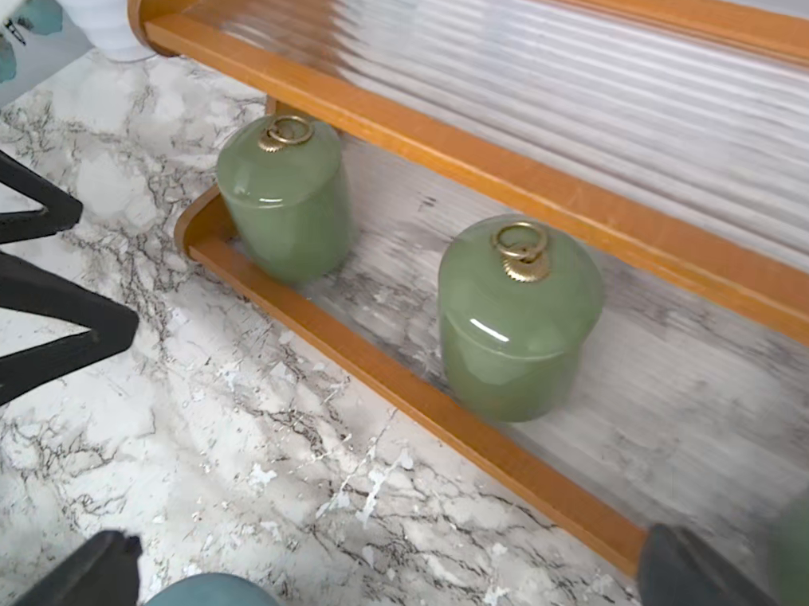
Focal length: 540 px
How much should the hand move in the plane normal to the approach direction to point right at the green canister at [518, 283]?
right 56 millimetres, then down 25 millimetres
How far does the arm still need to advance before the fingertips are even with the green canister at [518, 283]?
142 millimetres
